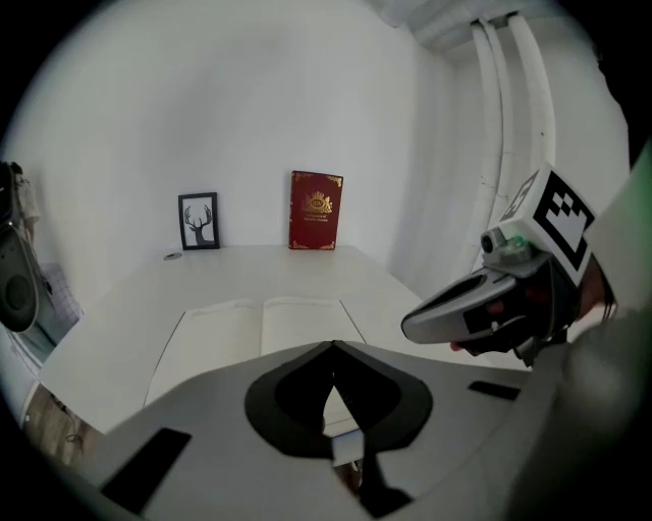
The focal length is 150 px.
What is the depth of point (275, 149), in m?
0.440
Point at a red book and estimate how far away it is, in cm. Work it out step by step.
Location: (316, 195)
Edges: (290, 209), (338, 212)
Size in pixels = sqrt((338 - 290)^2 + (212 - 209)^2) = 48 px
Real size: about 16.9 cm
Depth = focal length * real size / size in pixels = 150 * 16.9 / 48 = 52.8 cm
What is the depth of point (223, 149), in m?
0.390
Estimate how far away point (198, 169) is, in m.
0.388
